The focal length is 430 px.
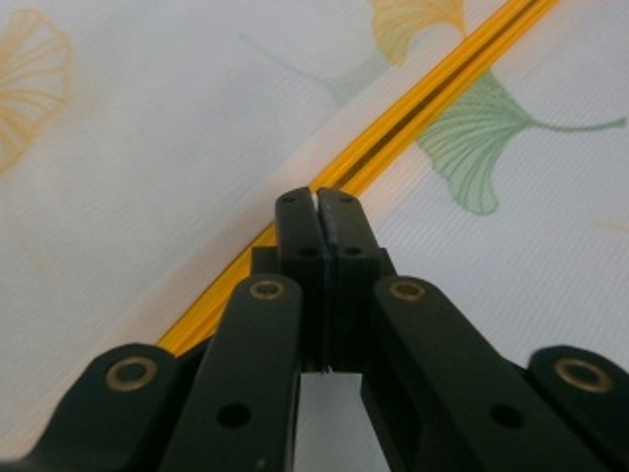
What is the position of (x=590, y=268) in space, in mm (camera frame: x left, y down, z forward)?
(-75, 9, 121)

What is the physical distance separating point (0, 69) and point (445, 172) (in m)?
0.127

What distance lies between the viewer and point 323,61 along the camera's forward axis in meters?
0.127

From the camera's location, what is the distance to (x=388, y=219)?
117 mm

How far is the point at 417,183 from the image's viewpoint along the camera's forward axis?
121 millimetres

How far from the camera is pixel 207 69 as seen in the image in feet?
0.398

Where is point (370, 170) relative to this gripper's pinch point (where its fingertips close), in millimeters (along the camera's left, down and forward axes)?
(-18, -14, 13)

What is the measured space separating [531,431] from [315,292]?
0.134ft

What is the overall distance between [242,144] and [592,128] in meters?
0.104

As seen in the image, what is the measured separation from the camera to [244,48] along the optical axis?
0.124 meters

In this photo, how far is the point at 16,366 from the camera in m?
0.096

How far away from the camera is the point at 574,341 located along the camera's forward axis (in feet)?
0.375

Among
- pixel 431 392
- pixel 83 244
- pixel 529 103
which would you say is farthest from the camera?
pixel 529 103

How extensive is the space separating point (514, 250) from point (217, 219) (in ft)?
0.265

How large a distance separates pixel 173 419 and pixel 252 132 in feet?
0.277

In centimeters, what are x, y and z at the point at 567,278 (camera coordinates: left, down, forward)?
(-6.8, 1.1, 11.9)

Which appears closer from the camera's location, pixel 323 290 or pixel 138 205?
pixel 323 290

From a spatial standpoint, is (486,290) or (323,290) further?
(486,290)

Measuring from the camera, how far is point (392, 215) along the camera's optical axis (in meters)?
0.118

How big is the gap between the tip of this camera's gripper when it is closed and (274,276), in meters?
0.035

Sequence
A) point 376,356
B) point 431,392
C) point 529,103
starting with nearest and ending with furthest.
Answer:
point 431,392
point 376,356
point 529,103

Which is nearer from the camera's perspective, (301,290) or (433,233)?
(301,290)

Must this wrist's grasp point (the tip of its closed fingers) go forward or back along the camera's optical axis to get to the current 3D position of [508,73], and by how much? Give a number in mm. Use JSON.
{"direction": "forward", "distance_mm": 26}

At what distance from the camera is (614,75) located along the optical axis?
0.452 ft

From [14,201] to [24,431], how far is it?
5.7 centimetres

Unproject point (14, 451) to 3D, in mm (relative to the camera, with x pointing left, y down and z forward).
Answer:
(68, 49, 92)

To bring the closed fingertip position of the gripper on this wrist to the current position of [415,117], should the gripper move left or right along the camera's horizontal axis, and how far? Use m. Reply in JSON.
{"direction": "right", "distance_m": 0.032}
